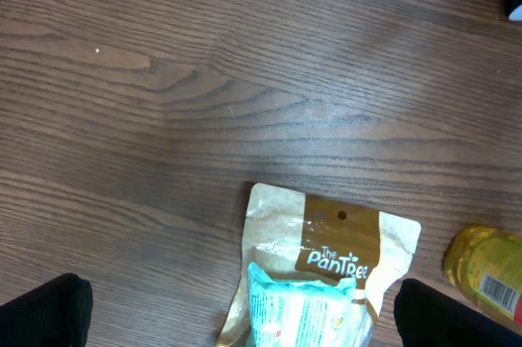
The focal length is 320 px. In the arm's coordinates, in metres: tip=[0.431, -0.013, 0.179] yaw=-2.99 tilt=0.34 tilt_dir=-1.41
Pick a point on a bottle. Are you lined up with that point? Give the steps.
Bottle: at (499, 268)
Where the gripper would land: (238, 192)
Gap right in the image ≈ 0.187 m
Gap up in the image ≈ -0.043 m
Image right, in the arm's axes = (cos(yaw), sin(yaw)) = (cos(-2.99), sin(-2.99)) = (-0.989, -0.151)
Image up, in the arm's axes = (-sin(yaw), cos(yaw)) = (0.151, -0.989)
Move = gap right × image right + gap up × image up = 0.187 × (-0.989, -0.151) + (-0.043) × (0.151, -0.989) = (-0.191, 0.014) m
Goal = tip + move = (0.431, -0.013) + (-0.191, 0.014) = (0.240, 0.001) m
Length of the move = √((-0.191)² + 0.014²) = 0.192 m
Lined up (within 0.02 m)? 0.192 ≥ 0.02, so no
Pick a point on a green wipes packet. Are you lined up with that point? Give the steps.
Green wipes packet: at (299, 308)
Where the gripper would land: (238, 192)
Gap right in the image ≈ 0.044 m
Gap up in the image ≈ -0.074 m
Image right, in the arm's axes = (cos(yaw), sin(yaw)) = (cos(-2.99), sin(-2.99)) = (-0.989, -0.151)
Image up, in the arm's axes = (-sin(yaw), cos(yaw)) = (0.151, -0.989)
Move = gap right × image right + gap up × image up = 0.044 × (-0.989, -0.151) + (-0.074) × (0.151, -0.989) = (-0.055, 0.067) m
Goal = tip + move = (0.431, -0.013) + (-0.055, 0.067) = (0.376, 0.054) m
Length of the move = √((-0.055)² + 0.067²) = 0.087 m
Lined up (within 0.02 m)? 0.087 ≥ 0.02, so no
